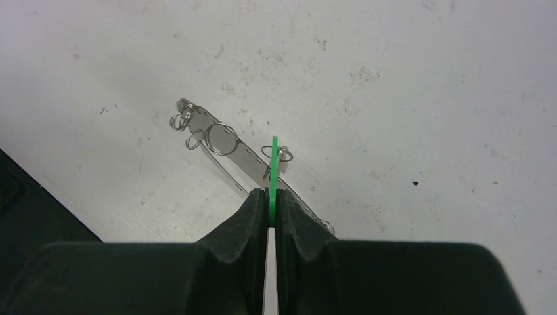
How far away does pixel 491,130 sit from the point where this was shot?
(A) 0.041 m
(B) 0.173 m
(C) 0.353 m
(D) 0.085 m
(C)
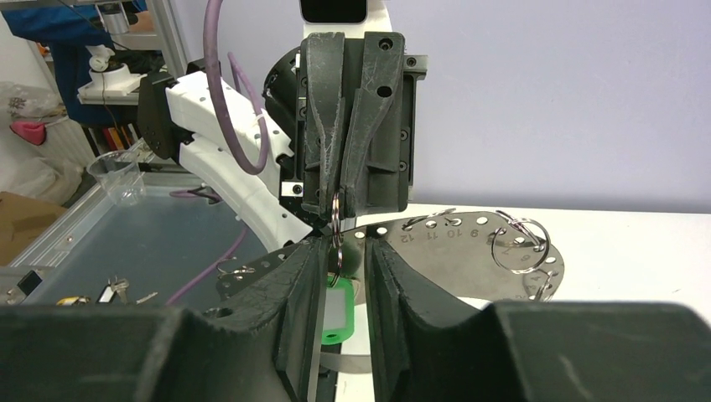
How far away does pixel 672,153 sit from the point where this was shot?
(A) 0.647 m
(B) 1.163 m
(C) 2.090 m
(A)
